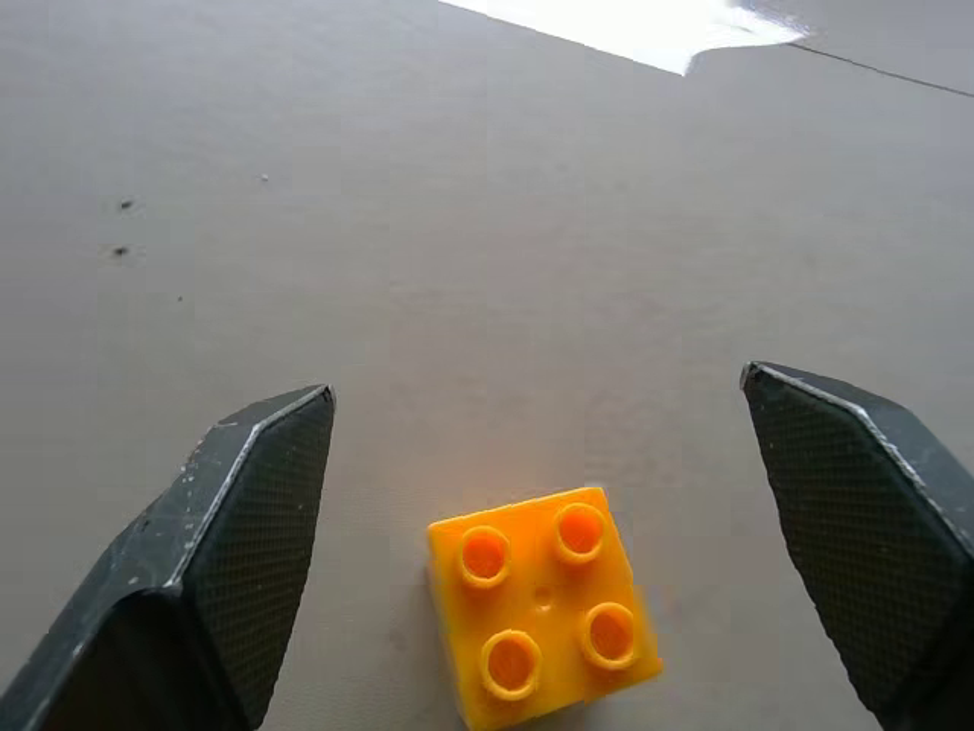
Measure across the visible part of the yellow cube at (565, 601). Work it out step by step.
Actual size ≈ 3.4 cm
Opposite edges: (443, 632), (632, 585)
Size in pixels = √((632 − 443)² + (632 − 585)²) = 195 px
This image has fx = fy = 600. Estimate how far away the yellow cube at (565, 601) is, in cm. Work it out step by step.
Distance = focal length × actual size ÷ size in pixels = 600 × 3.4 ÷ 195 = 10.5 cm
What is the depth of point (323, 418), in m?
0.10
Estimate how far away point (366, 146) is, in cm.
19.7
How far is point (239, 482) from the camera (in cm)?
6.7
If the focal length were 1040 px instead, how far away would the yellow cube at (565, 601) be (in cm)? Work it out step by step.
Distance = focal length × actual size ÷ size in pixels = 1040 × 3.4 ÷ 195 = 18.1 cm
